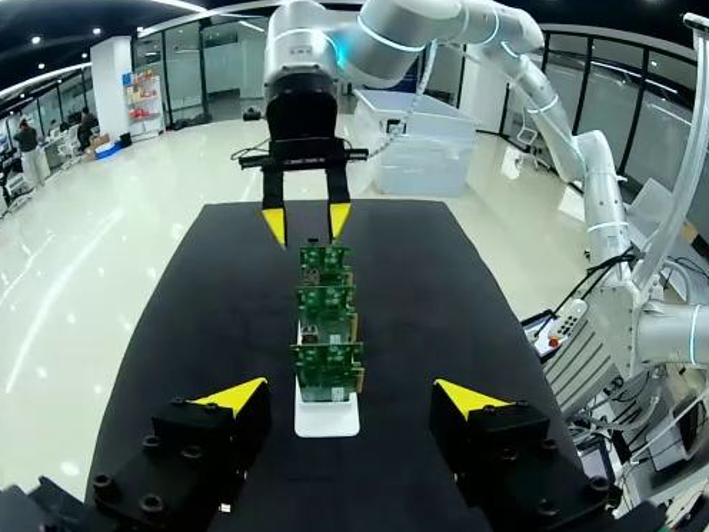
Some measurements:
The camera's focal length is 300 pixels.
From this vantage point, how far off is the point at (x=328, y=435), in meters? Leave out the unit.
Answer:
0.326
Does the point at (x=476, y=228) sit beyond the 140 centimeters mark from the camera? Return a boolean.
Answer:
True
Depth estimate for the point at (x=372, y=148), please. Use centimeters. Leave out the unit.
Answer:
239.8
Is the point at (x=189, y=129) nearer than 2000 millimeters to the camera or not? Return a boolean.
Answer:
False
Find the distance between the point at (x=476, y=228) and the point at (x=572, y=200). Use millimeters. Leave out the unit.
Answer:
2158
